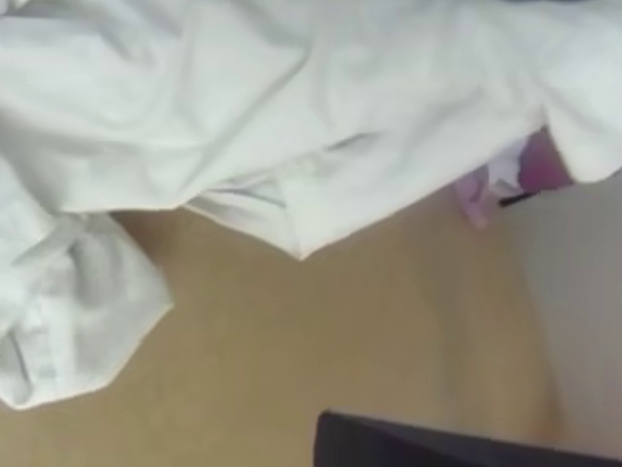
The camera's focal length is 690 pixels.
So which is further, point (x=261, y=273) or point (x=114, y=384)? Point (x=261, y=273).
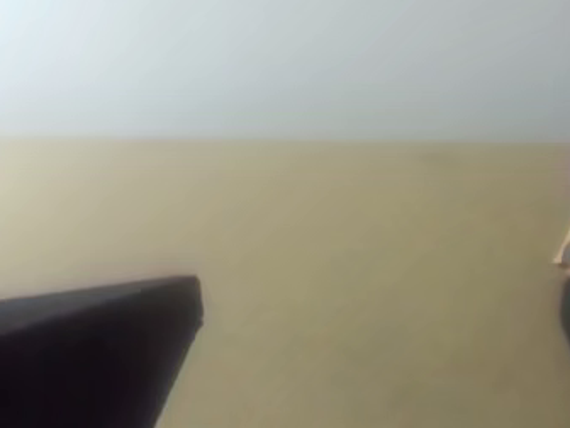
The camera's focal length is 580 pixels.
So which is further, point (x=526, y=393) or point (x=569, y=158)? Point (x=569, y=158).
